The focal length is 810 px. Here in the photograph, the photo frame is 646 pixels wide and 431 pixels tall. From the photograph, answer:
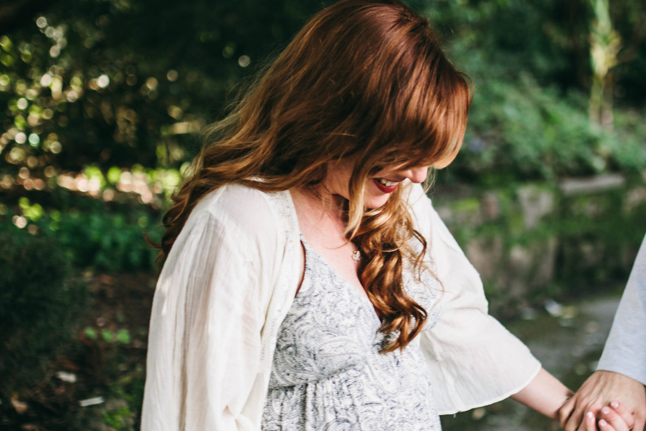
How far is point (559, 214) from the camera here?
6.83m

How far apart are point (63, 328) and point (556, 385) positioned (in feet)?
5.63

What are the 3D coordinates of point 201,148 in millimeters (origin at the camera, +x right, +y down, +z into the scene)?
(-249, -136, 1727)

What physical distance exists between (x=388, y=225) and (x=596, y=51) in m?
8.16

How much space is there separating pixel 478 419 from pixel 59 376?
2.27 metres

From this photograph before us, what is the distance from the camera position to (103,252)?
4546mm

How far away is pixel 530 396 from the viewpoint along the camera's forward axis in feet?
6.19

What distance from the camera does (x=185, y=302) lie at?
1.40m

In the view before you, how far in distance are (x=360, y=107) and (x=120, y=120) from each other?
5515mm

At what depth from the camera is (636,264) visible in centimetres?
200

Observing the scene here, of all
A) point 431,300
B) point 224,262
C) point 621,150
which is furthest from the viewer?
point 621,150

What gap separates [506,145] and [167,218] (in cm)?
596

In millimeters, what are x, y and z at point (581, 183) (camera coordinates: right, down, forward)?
(2307, -284, 7115)

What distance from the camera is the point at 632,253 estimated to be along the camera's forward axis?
23.8ft

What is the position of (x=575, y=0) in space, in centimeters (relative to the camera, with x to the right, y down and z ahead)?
(284, -241, 913)

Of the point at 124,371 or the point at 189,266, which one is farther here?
the point at 124,371

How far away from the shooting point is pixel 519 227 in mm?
6477

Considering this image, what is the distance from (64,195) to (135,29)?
159cm

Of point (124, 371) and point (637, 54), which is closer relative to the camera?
point (124, 371)

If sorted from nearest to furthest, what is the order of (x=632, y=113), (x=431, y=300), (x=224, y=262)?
(x=224, y=262) < (x=431, y=300) < (x=632, y=113)

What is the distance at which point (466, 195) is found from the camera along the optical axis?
649 cm

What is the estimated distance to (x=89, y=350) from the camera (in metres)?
3.23

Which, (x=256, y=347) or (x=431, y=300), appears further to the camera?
(x=431, y=300)
